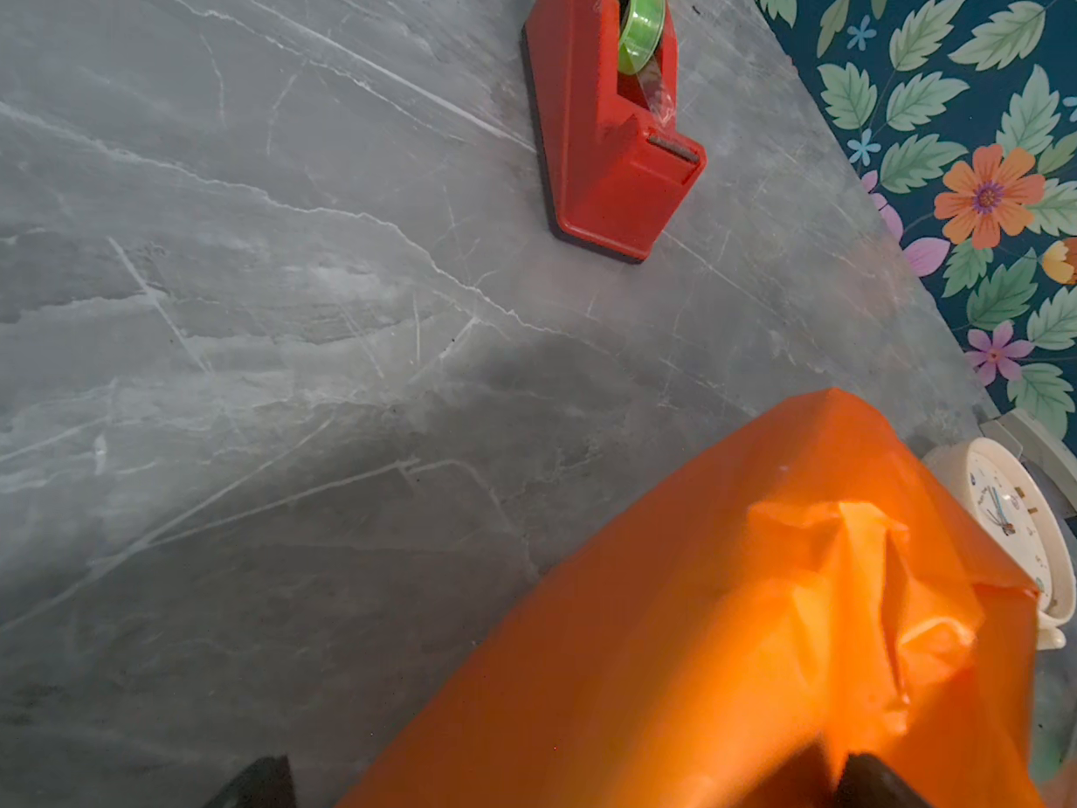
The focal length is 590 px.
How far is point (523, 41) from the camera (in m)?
0.362
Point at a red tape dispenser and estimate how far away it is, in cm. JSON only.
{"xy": [611, 108], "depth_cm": 28.8}
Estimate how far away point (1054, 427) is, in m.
0.590
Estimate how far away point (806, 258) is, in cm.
46.1
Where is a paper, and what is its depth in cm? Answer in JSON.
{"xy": [670, 652], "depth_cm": 9.4}
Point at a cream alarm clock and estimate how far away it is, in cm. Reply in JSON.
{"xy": [1006, 517], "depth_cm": 40.8}
